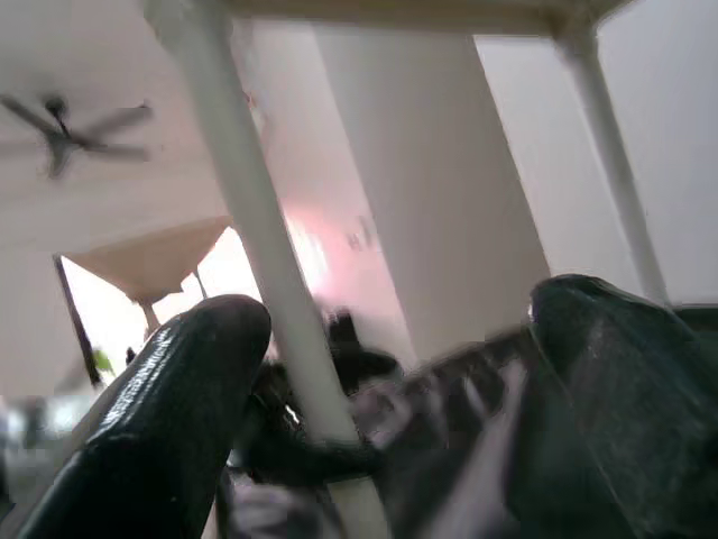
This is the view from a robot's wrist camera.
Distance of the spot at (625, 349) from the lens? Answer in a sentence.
The estimated depth of the spot at (625, 349) from the camera is 7 centimetres.
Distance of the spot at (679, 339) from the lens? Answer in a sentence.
The estimated depth of the spot at (679, 339) from the camera is 7 centimetres.
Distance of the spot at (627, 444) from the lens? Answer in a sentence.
The estimated depth of the spot at (627, 444) from the camera is 7 centimetres.
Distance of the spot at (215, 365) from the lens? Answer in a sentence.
The estimated depth of the spot at (215, 365) from the camera is 8 centimetres.
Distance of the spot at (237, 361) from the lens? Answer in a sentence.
The estimated depth of the spot at (237, 361) from the camera is 8 centimetres.
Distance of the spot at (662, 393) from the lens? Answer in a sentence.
The estimated depth of the spot at (662, 393) from the camera is 6 centimetres.
